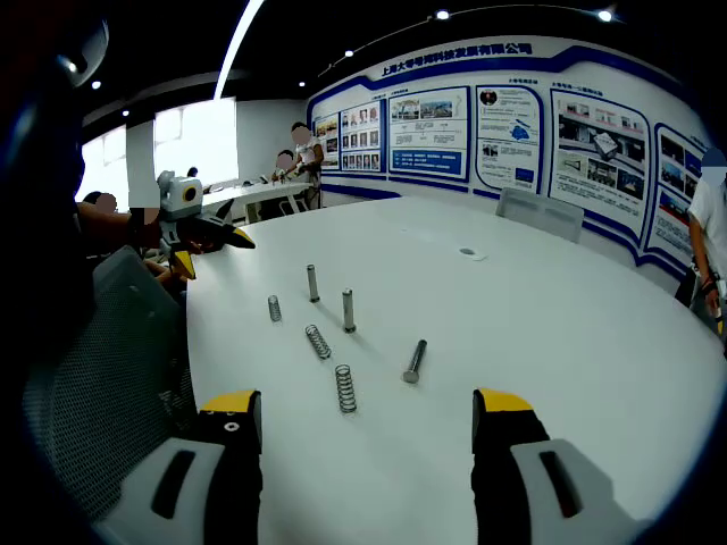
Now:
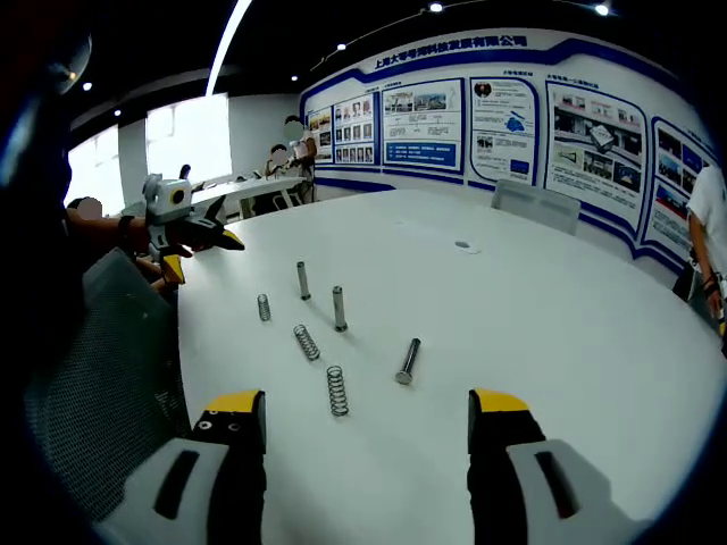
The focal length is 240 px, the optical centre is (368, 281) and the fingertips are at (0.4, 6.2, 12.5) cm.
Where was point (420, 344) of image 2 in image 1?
[426, 345]
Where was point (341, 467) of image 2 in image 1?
[347, 463]
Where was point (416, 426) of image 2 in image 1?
[421, 424]
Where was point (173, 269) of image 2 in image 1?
[184, 265]
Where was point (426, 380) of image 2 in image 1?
[431, 380]
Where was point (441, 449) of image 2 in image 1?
[444, 449]
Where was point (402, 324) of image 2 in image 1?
[408, 325]
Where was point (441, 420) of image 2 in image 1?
[445, 419]
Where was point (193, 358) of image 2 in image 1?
[202, 356]
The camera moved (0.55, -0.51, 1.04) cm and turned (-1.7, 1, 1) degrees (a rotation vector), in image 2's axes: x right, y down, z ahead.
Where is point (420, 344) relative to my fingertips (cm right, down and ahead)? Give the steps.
Match in image 1: (426, 345)
Lens distortion: small
Without the rotation = (426, 345) rotated by (1.7, -1, -1) degrees = (422, 336)
Parallax in y = 336 − 344 = -8 px, too small to triangulate
Depth by eye ≈ 27.0 cm
Right of the camera ≈ 6.2 cm
Down from the camera ≈ 7.4 cm
From the fingertips = (right, down, depth) − fingertips = (6.2, 7.4, 27.0) − (0.4, 6.2, 12.5) = (5.8, 1.2, 14.5) cm
Would closing now pinch that exact spot? no
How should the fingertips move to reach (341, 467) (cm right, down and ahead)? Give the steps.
Match in image 1: (347, 463)
Lens distortion: too large to triangulate
Depth by eye ≈ 14.7 cm
Right of the camera ≈ -2.1 cm
Down from the camera ≈ 14.7 cm
From the fingertips = (right, down, depth) − fingertips = (-2.1, 14.7, 14.7) − (0.4, 6.2, 12.5) = (-2.5, 8.5, 2.2) cm
Would closing now pinch that exact spot? no
